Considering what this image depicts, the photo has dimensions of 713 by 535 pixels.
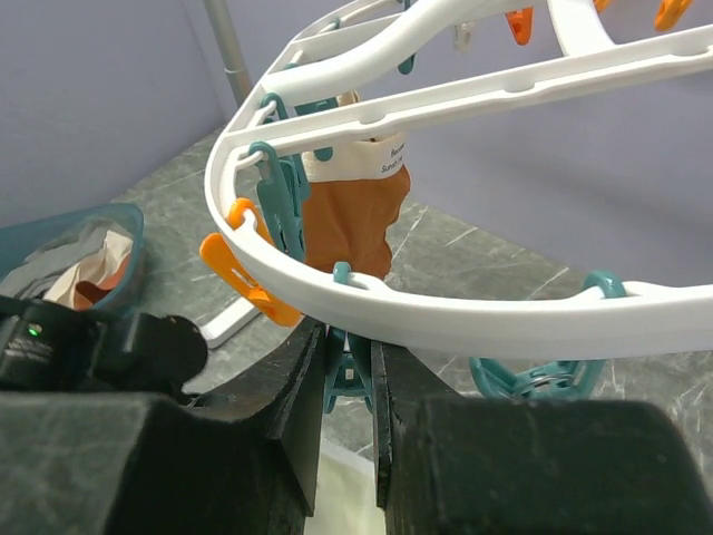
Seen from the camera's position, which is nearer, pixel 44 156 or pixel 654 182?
pixel 654 182

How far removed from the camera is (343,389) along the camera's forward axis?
0.136m

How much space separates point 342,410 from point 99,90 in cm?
70.7

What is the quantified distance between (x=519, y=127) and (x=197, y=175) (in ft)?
2.035

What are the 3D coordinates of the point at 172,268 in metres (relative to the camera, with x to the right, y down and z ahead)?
(-0.318, 0.005, 0.720)

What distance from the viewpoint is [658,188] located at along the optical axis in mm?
491

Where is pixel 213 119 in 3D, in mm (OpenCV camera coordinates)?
(-343, -328, 985)

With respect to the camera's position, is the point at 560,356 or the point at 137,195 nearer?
the point at 560,356

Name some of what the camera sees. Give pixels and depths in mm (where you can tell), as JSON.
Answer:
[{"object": "teal clip", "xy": [351, 373], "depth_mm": 136}, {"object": "orange clip", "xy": [240, 273]}]

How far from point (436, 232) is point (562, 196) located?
20.0 centimetres

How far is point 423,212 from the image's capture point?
740mm

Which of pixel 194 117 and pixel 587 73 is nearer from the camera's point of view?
pixel 587 73

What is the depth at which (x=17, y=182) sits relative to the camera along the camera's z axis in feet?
2.415

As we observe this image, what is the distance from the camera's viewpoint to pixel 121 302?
632mm

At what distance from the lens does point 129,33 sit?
2.549ft

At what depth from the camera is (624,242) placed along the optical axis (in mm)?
559

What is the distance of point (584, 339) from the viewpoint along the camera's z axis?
98mm

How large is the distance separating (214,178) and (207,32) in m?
0.824
